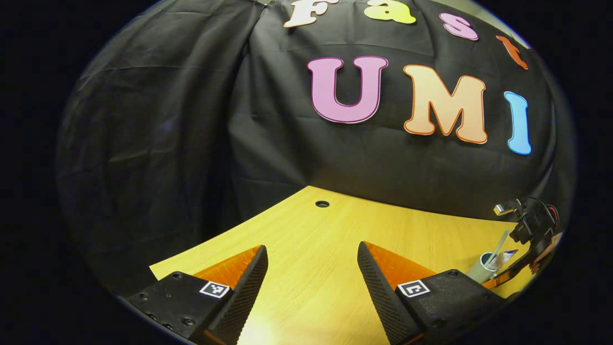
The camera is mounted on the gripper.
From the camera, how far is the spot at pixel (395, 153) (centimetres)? 58.9
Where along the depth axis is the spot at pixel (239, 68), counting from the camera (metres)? 0.729
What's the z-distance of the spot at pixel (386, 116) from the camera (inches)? 22.0
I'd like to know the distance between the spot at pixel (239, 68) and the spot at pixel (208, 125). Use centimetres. 38.5
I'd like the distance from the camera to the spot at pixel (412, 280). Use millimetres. 75
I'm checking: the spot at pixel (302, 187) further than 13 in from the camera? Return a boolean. True
